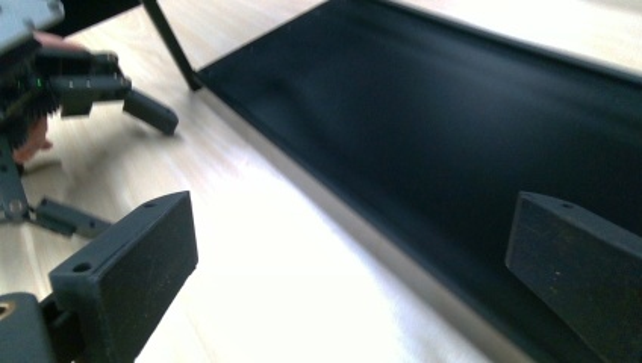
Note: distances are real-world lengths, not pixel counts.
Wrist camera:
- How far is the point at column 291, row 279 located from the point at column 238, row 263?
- 41 mm
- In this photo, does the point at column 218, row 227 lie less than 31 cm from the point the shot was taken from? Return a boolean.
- true
